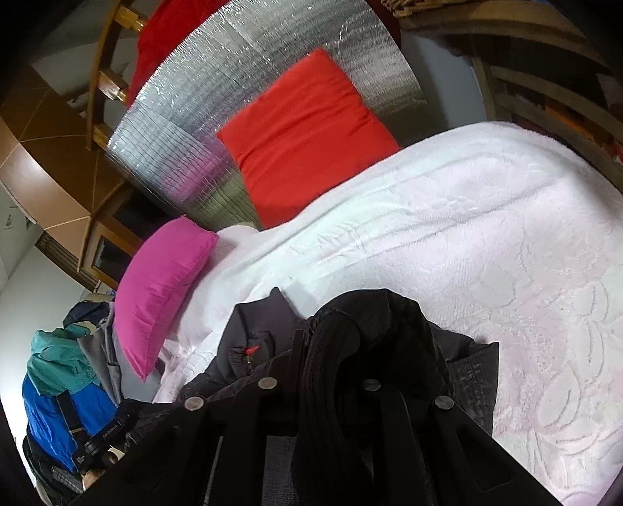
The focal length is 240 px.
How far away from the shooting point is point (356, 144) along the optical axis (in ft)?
1.532

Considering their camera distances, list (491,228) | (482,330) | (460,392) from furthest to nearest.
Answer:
1. (491,228)
2. (482,330)
3. (460,392)

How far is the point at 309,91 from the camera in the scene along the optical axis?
46.2 centimetres

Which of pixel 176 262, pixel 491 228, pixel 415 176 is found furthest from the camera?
pixel 176 262

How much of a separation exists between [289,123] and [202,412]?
23.71 inches

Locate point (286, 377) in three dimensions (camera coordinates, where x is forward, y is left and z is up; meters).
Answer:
(0.086, 0.011, -0.040)

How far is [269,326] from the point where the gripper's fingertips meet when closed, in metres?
0.217

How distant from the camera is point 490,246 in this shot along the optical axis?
21.1 centimetres

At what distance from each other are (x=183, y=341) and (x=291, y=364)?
55.4 cm

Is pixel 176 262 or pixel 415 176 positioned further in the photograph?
pixel 176 262

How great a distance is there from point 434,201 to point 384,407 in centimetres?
31.0

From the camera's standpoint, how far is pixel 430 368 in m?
0.108

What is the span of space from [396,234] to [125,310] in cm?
57.5

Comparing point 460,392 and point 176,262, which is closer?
point 460,392

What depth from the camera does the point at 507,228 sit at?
0.671 feet

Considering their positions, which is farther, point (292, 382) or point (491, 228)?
point (491, 228)

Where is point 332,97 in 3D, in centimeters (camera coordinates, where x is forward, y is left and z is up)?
(45.0, -4.1, 41.7)

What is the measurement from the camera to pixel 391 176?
37.9 cm

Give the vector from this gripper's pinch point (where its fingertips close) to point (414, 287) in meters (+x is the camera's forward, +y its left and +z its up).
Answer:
(0.122, -0.109, 0.022)

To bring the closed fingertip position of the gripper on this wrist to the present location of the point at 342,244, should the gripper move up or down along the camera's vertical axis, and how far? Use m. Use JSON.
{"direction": "up", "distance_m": 0.082}

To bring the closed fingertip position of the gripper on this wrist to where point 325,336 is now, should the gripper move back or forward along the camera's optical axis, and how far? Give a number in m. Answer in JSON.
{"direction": "back", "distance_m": 0.033}

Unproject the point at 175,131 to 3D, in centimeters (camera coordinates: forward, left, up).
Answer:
(57.5, 45.2, 46.1)

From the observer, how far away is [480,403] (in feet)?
0.402

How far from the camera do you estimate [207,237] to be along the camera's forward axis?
1.402 ft

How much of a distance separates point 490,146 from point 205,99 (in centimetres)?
72.6

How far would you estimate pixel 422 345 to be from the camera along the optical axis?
113 millimetres

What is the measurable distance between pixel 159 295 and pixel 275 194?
1.155 ft
